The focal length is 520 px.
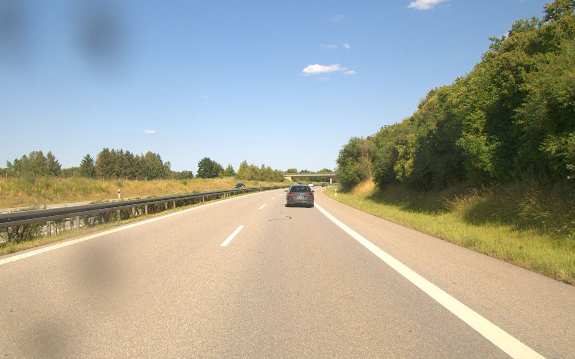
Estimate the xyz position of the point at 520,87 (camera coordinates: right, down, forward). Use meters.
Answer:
(9.49, -3.56, 21.16)

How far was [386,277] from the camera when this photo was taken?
859 centimetres

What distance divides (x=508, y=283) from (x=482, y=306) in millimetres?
1890

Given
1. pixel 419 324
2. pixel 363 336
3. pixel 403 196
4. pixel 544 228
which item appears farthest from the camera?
pixel 403 196

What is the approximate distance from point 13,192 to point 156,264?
1660 inches

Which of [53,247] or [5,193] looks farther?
[5,193]

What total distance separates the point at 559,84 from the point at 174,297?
14.3 meters

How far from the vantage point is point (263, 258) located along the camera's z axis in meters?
10.4

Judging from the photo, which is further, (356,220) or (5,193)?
(5,193)

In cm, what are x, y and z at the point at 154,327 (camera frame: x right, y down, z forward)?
(-138, 147, 540)

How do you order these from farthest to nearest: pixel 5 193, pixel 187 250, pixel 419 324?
pixel 5 193 → pixel 187 250 → pixel 419 324

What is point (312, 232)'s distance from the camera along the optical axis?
16.1 m

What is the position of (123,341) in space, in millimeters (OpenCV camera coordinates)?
(-1571, 1479, 4997)

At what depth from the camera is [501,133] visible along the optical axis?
915 inches

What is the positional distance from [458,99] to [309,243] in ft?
45.5

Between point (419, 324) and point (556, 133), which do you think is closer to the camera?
point (419, 324)

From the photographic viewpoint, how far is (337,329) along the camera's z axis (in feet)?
17.7

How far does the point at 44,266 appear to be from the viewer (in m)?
9.15

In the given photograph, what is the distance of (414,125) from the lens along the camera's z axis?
39.3 meters

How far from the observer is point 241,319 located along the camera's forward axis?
19.0 ft

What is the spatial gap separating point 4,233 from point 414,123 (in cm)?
3212

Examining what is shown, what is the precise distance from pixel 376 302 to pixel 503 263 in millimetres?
4674

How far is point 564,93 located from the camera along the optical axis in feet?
51.6
